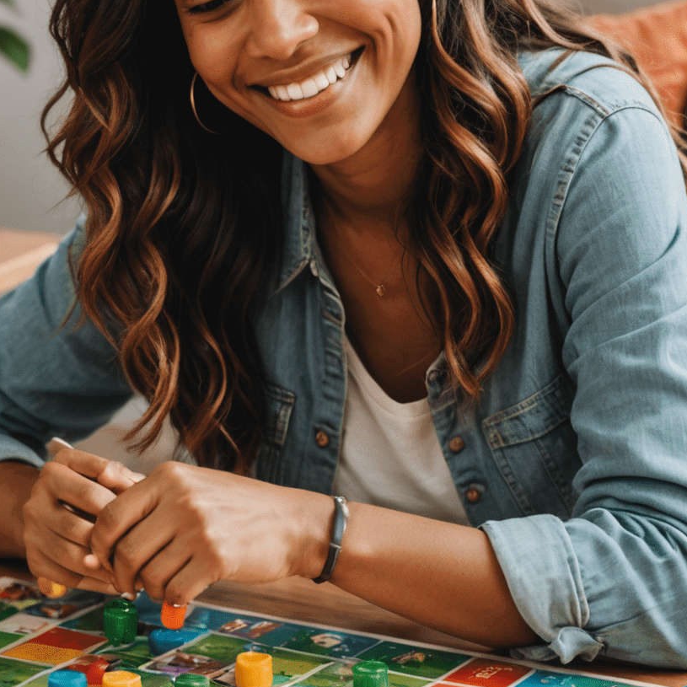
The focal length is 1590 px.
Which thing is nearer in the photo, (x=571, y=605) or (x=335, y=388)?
(x=571, y=605)

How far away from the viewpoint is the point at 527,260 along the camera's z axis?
1.41 meters

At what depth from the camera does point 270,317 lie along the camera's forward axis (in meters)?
1.56

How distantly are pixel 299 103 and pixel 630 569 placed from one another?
0.49 meters

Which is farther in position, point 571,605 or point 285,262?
point 285,262

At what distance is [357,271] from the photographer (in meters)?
1.57

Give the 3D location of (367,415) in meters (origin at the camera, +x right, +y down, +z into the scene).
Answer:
(0.02, 0.07, 1.53)

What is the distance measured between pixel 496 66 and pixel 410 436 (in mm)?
353

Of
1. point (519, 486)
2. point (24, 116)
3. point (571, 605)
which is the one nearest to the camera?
point (571, 605)

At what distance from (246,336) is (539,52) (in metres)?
0.39

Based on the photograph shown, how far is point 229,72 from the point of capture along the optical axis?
1385mm

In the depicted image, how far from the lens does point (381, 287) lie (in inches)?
61.5

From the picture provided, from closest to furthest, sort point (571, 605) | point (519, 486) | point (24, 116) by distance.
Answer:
point (571, 605), point (519, 486), point (24, 116)

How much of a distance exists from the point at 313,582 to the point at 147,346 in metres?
0.30

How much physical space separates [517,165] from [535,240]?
0.08 m

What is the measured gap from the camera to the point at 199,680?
1111 mm

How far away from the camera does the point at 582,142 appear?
4.55 ft

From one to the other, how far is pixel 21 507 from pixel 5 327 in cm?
25

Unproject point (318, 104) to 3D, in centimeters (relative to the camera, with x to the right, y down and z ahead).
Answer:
(-2, -21, 138)

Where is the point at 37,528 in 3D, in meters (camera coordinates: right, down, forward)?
(-0.25, 0.15, 1.31)

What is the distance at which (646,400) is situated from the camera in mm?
1265

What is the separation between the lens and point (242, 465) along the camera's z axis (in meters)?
1.57

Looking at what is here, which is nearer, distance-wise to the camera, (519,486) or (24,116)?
(519,486)
